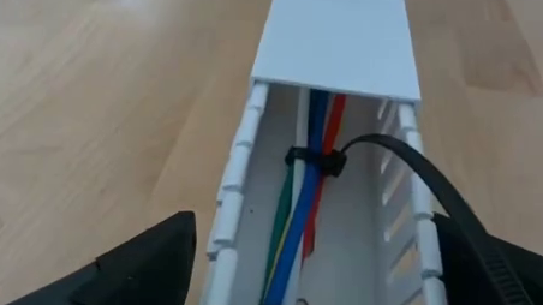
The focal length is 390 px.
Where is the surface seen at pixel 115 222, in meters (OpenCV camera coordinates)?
(-0.054, 0.025, 0.135)

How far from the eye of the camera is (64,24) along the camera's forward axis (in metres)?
0.214

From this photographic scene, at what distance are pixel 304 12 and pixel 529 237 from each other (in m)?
0.117

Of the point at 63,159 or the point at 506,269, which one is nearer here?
the point at 506,269

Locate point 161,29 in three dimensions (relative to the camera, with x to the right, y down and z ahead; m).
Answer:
(-0.061, -0.068, 0.217)

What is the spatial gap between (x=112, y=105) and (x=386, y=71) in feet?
0.390

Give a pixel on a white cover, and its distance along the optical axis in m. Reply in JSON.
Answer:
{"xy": [340, 16], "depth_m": 0.141}

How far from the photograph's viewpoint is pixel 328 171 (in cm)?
14.2

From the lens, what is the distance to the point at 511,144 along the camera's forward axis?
17.3 cm

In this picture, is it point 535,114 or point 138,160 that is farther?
point 535,114

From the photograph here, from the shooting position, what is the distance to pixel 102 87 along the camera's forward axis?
0.596 ft

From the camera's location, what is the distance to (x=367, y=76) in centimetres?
12.1

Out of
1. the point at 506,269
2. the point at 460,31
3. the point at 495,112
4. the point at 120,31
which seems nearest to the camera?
the point at 506,269

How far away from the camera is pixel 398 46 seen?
13.0 centimetres

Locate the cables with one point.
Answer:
(300, 205)

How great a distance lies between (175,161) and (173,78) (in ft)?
0.172

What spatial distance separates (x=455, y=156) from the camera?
0.545ft

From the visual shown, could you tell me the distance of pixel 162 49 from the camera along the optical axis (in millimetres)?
204

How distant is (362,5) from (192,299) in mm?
120
